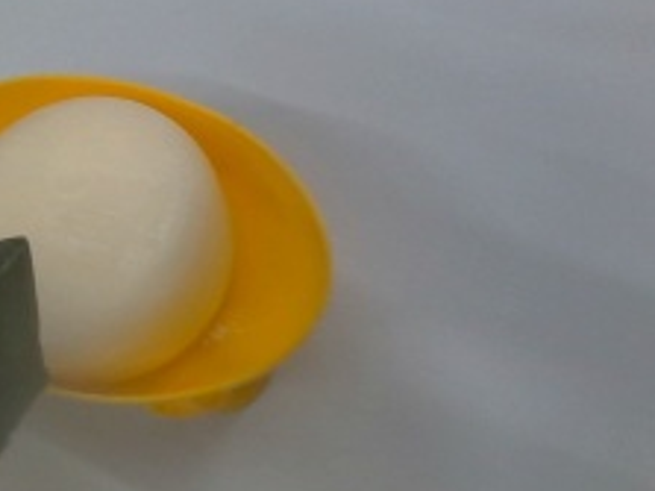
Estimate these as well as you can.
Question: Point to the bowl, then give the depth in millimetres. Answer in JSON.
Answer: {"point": [286, 230], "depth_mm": 160}

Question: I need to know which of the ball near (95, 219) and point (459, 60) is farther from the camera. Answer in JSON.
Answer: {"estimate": "point (459, 60)"}

